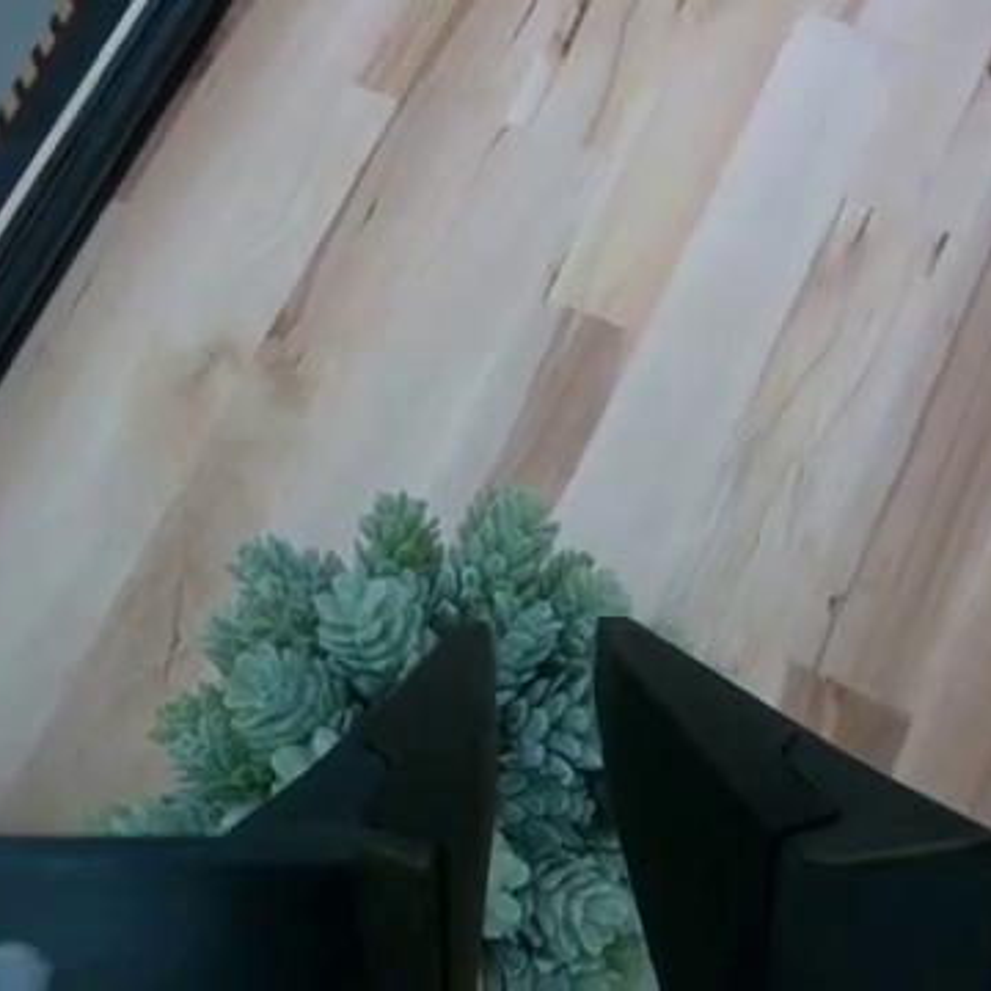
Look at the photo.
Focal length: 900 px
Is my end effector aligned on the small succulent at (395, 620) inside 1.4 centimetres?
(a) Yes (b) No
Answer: (b) No
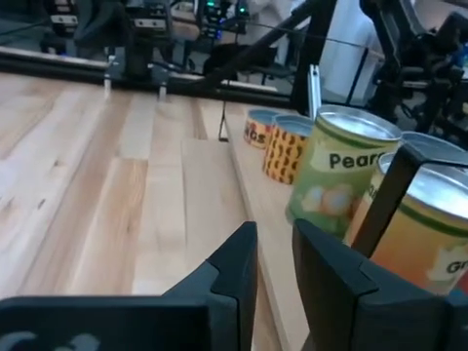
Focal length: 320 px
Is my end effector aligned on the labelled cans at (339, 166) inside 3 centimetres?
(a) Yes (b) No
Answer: (b) No
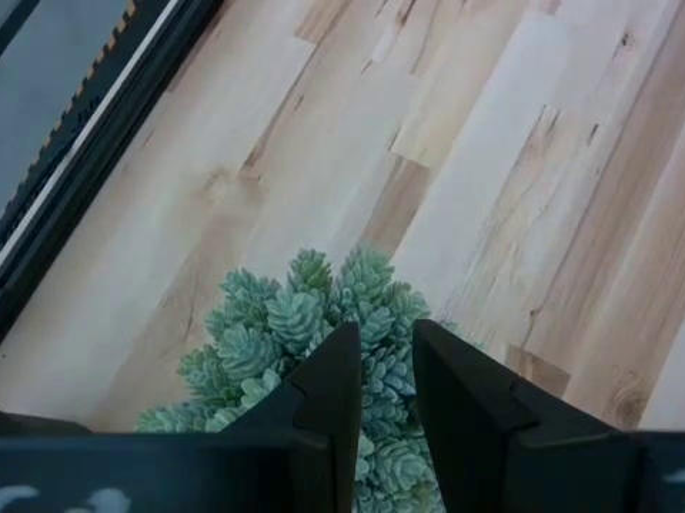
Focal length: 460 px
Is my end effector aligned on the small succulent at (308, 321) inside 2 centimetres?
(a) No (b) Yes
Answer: (a) No
